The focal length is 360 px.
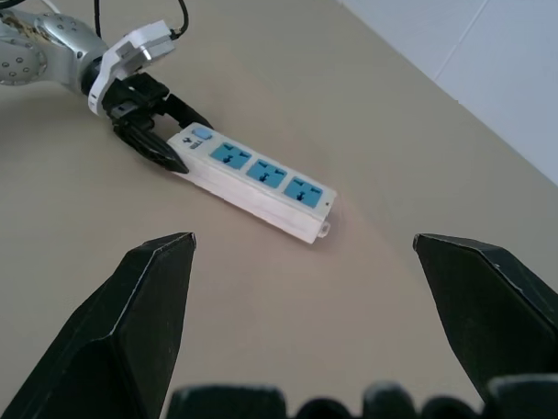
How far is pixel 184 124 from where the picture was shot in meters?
0.408

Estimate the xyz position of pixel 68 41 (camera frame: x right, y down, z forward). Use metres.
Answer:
(-0.200, -0.160, 0.341)

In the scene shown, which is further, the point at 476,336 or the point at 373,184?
the point at 373,184

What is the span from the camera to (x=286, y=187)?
0.376m

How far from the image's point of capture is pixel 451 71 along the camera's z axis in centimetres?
68.4

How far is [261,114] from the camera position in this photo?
1.640 feet

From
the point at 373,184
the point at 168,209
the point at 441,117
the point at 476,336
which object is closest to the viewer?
the point at 476,336

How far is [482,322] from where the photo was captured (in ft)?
0.242

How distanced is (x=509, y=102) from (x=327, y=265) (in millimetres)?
483

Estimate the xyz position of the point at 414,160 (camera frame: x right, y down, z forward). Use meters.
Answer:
(0.204, -0.074, 0.547)

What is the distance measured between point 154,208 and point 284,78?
0.333 meters

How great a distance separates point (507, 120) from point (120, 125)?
0.617 m

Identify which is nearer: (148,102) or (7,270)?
(7,270)

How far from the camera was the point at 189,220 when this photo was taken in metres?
0.357

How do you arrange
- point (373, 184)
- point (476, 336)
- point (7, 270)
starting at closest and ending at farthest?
point (476, 336)
point (7, 270)
point (373, 184)

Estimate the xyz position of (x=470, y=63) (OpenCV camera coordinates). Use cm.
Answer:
(34.8, -26.5, 65.4)

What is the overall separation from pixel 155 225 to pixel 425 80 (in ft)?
2.140

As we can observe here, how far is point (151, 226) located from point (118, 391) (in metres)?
0.292

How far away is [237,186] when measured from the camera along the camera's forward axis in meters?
0.370

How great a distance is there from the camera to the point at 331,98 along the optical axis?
23.07 inches

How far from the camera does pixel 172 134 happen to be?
0.419 m

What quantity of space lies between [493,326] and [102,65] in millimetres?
378

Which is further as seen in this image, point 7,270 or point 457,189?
point 457,189
